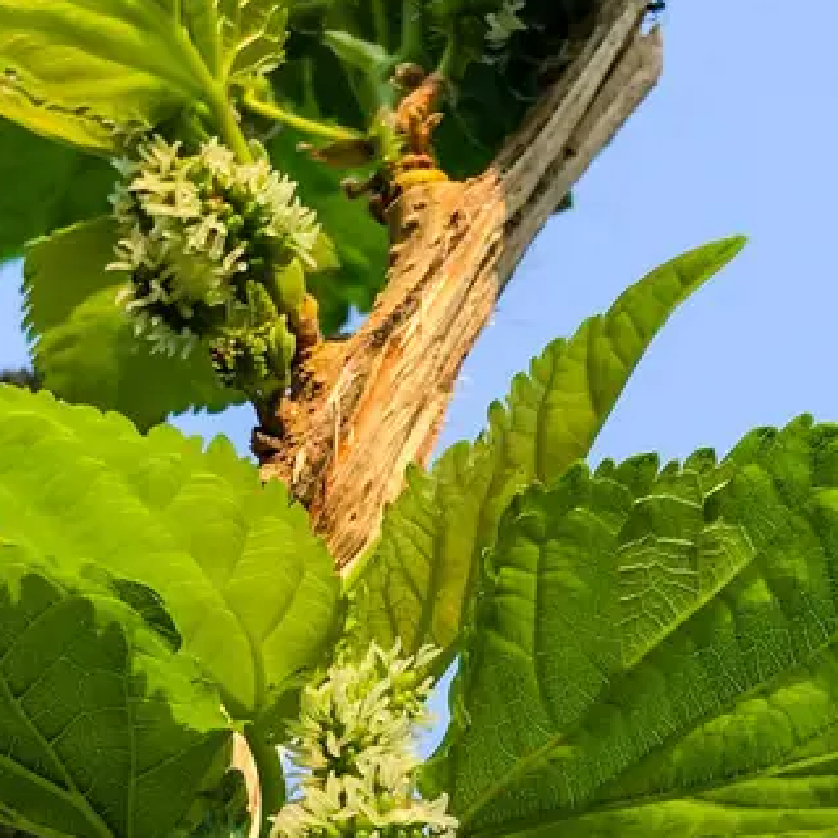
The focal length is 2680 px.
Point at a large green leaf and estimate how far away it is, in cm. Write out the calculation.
Location: (511, 459)
Opposite edges: (365, 637), (726, 239)
Apparent size = √((726 - 365)² + (637 - 239)²) = 537 px
Actual size ≈ 7.3 cm
Depth = focal length · actual size / apparent size = 2680 · 7.3 / 537 = 36.4 cm
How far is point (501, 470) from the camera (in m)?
0.37
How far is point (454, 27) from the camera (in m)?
0.49
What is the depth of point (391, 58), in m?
0.49
